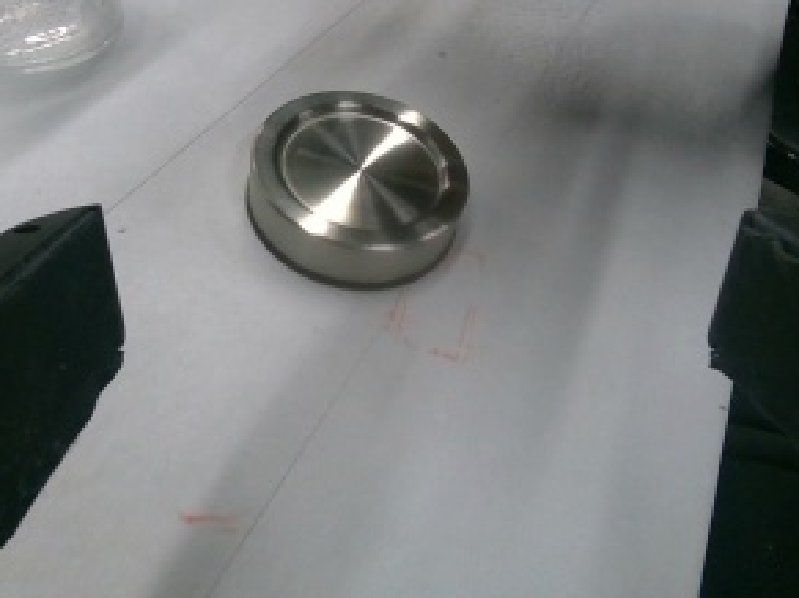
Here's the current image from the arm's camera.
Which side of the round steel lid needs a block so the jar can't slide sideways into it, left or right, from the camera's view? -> Left
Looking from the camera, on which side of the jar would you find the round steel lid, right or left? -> Right
